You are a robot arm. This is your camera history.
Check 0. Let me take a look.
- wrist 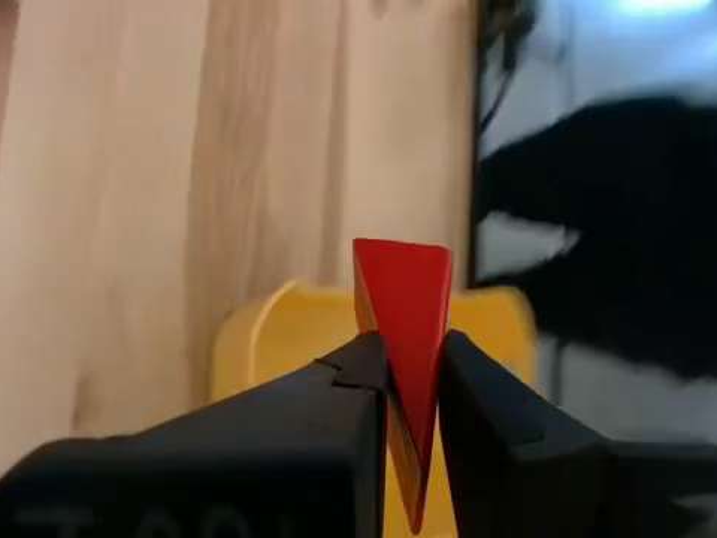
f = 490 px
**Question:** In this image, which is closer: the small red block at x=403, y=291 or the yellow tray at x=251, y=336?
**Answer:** the small red block

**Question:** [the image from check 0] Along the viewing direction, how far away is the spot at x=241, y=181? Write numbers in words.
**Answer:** thirty centimetres

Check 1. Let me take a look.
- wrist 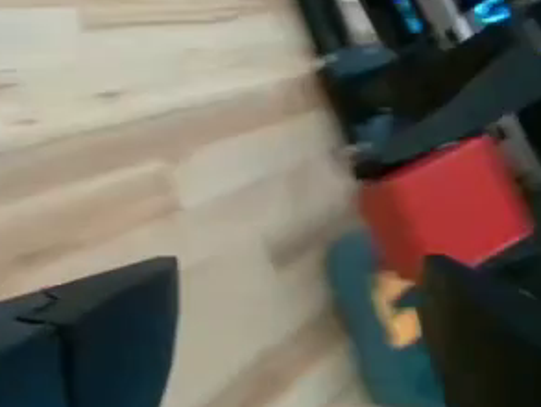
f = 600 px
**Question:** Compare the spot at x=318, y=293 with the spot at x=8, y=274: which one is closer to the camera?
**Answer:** the spot at x=8, y=274

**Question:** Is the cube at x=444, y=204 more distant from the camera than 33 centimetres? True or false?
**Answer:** false

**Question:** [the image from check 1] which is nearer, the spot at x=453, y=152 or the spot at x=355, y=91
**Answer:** the spot at x=453, y=152

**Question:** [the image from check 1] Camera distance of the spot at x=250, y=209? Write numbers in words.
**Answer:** fifty-five centimetres

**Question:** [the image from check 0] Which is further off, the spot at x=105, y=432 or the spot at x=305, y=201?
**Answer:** the spot at x=305, y=201

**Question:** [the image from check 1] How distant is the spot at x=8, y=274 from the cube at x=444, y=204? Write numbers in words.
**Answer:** twenty-nine centimetres

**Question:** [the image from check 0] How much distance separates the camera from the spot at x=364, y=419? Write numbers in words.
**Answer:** six centimetres

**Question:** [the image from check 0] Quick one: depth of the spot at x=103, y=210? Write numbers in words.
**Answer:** twenty-five centimetres

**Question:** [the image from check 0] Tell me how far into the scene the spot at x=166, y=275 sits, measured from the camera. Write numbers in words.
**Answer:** twenty-seven centimetres

